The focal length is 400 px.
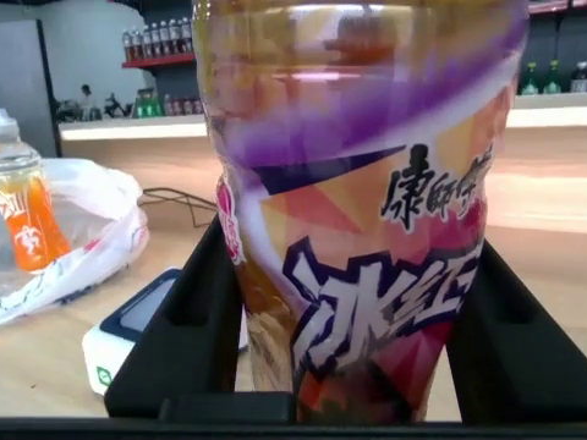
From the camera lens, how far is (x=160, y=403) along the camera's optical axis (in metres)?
0.066

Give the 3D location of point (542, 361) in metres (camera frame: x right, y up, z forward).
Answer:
(0.044, -0.025, 0.070)

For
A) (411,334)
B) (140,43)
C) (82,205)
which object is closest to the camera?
(411,334)

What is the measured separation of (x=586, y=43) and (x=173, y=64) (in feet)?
6.385

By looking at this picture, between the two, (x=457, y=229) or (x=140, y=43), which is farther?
(x=140, y=43)

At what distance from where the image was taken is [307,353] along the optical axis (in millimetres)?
84

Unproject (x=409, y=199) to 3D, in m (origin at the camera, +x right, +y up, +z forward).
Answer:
(0.020, 0.003, 0.068)

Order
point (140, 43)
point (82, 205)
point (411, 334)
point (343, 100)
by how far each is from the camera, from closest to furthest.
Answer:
point (343, 100), point (411, 334), point (82, 205), point (140, 43)

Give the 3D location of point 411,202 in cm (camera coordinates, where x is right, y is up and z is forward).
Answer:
(2.0, 0.3, 6.8)

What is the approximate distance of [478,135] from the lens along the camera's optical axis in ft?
0.221

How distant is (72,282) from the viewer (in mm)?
497

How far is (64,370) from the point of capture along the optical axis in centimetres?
39.0

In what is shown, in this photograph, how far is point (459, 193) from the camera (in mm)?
71

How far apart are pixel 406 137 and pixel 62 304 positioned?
549 mm

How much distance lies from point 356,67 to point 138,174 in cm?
90.2

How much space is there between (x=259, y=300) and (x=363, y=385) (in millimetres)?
29

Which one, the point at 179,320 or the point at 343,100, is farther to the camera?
the point at 179,320

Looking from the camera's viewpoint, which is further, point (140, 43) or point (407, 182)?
point (140, 43)

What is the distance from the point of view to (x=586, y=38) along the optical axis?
1523 mm

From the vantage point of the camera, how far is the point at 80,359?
400mm

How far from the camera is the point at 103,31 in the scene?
2.671 meters

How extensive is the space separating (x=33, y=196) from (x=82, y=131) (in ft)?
0.787

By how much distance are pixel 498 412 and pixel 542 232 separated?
1.712 feet
